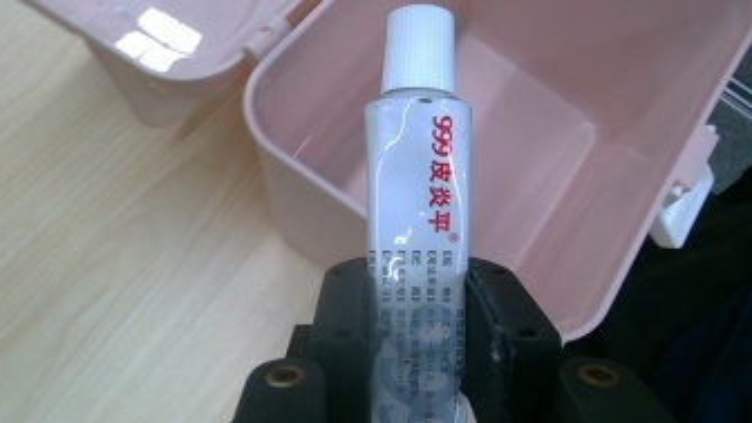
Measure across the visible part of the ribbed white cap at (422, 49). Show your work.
Actual span: about 1.4 cm
Edge pixels: (386, 49), (453, 49)
Apparent span = 453 - 386 = 67 px
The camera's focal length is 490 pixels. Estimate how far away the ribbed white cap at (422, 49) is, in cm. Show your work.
Depth = focal length * actual span / apparent span = 490 * 1.4 / 67 = 10.2 cm
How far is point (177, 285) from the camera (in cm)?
28.0
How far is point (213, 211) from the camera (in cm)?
29.2
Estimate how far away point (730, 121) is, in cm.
118.0
